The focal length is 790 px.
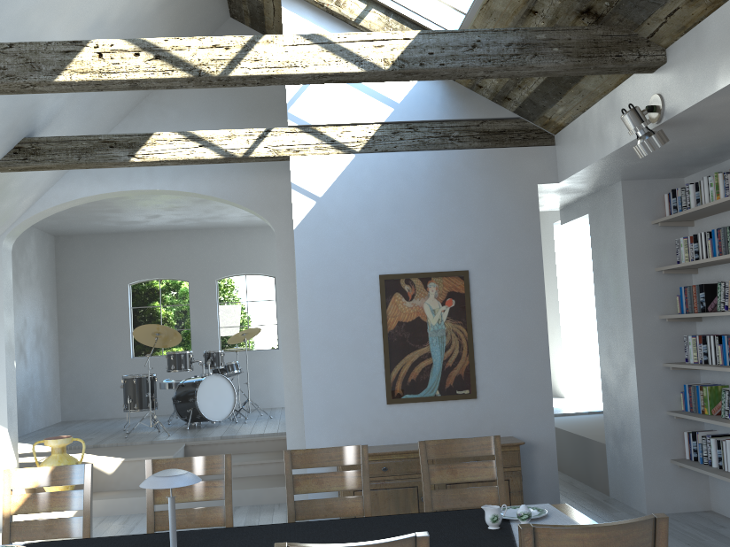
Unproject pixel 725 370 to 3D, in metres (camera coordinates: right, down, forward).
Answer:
(2.55, 0.69, 5.59)

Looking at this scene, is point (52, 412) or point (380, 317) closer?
point (380, 317)

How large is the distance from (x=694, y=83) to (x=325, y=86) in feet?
9.94

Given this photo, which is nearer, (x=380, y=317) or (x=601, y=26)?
(x=601, y=26)

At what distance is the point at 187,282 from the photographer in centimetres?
1268

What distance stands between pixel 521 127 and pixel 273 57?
282 centimetres

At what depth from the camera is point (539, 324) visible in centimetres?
646

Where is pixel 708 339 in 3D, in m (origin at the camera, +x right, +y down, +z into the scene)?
(2.62, 0.51, 6.03)

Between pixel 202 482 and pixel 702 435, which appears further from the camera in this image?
pixel 702 435

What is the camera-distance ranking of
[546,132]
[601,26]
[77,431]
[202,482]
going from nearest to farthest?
[202,482]
[601,26]
[546,132]
[77,431]

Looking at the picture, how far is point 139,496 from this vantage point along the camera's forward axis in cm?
755

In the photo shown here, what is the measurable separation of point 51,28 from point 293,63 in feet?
6.57

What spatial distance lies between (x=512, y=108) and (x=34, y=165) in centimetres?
389

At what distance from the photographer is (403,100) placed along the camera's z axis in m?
6.51

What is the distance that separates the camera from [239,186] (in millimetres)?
7612

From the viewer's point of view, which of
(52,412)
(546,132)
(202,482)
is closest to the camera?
(202,482)

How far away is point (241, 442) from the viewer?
29.6 ft

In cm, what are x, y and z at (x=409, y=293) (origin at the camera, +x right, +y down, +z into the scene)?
(36, 16, 639)

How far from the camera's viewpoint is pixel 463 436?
20.8 ft

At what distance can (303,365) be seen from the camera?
6.27 metres

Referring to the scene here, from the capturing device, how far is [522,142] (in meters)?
6.59

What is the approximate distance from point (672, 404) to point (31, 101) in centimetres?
561

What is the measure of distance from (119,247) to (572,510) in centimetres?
1025
